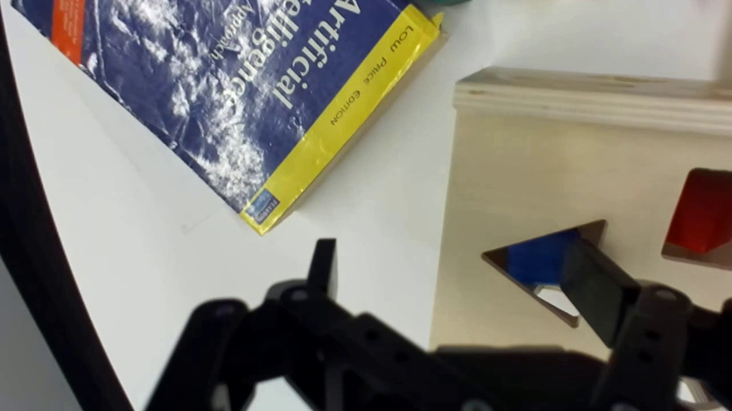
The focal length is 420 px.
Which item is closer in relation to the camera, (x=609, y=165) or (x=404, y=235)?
(x=609, y=165)

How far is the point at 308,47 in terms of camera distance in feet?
0.856

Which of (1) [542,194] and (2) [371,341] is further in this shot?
(1) [542,194]

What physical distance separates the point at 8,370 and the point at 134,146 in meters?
2.065

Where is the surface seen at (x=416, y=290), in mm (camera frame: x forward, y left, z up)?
(336, -37, -67)

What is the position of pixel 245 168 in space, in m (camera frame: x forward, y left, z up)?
(0.302, 0.089, 0.028)

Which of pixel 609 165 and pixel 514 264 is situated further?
pixel 514 264

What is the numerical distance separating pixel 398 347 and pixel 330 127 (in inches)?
8.07

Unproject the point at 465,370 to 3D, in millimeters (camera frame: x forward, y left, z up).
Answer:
(90, -21, -35)

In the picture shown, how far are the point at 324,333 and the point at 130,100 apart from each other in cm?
29.2

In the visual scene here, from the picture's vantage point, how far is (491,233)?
0.567 ft

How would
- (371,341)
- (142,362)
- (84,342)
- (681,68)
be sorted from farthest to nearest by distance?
1. (84,342)
2. (142,362)
3. (681,68)
4. (371,341)

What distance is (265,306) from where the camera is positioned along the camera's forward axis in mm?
119

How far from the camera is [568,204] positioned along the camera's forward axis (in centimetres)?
15.7

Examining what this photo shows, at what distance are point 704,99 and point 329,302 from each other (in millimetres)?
130

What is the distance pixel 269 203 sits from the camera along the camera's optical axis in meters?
0.304

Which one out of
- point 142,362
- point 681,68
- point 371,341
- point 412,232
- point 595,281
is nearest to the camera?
point 371,341

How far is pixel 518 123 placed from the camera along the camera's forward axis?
15.0cm

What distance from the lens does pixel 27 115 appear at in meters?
0.419

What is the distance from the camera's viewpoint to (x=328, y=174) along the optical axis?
0.330 m

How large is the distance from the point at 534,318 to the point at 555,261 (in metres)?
0.027

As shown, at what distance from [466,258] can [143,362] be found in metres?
0.497

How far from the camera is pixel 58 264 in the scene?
184.3 centimetres
